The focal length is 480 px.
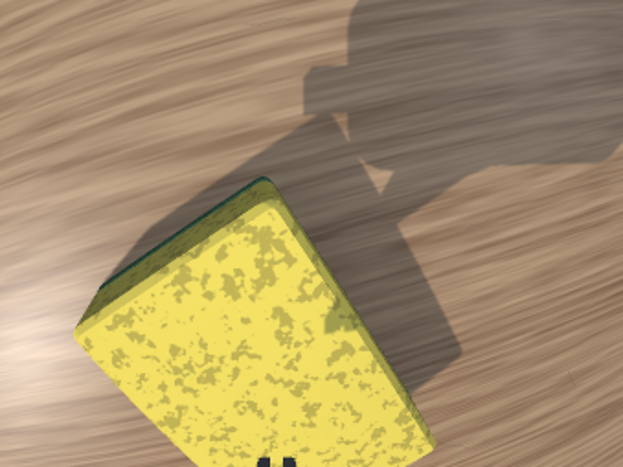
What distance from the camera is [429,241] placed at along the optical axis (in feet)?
0.52

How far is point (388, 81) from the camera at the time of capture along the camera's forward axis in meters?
0.14

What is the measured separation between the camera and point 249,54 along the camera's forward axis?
0.13 m

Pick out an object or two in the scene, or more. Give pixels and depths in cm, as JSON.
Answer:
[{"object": "sponge", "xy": [254, 355], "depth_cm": 12.3}]

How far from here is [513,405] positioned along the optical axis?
0.19 meters

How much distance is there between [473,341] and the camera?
174 mm

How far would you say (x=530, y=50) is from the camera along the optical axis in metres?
0.14
